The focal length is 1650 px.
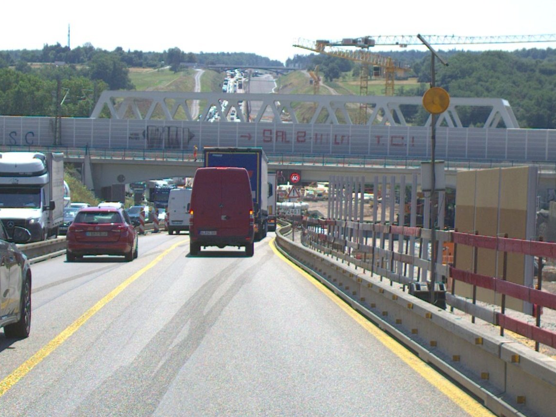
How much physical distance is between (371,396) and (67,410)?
248 centimetres

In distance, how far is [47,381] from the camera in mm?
13755

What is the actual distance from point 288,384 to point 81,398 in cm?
192

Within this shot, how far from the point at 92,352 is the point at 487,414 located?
5.57m

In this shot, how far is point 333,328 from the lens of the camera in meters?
20.2

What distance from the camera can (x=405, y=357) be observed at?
16452 mm

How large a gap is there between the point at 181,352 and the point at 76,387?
11.1 ft

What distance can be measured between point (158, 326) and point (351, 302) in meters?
6.06

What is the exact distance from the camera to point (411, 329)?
60.7 ft

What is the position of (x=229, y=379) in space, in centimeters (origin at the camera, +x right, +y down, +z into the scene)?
(-41, 146, 1417)

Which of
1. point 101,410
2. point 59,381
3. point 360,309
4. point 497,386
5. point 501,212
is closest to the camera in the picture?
point 101,410

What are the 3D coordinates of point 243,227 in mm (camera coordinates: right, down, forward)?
(-1019, 563, 48603)

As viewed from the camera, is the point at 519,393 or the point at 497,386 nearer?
the point at 519,393

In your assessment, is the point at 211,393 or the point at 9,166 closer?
the point at 211,393

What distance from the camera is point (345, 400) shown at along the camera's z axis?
41.8ft

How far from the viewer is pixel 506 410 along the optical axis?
11776mm

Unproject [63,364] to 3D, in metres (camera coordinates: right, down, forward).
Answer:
(-1.98, 1.43, 15.20)

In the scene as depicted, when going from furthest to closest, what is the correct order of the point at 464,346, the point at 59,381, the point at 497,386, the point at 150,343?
the point at 150,343, the point at 464,346, the point at 59,381, the point at 497,386

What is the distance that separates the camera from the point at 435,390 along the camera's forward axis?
13.5m

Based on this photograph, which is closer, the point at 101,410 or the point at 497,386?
the point at 101,410

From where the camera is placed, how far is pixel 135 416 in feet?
38.5

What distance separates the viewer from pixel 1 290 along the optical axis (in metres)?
15.2

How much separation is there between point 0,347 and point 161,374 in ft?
5.30
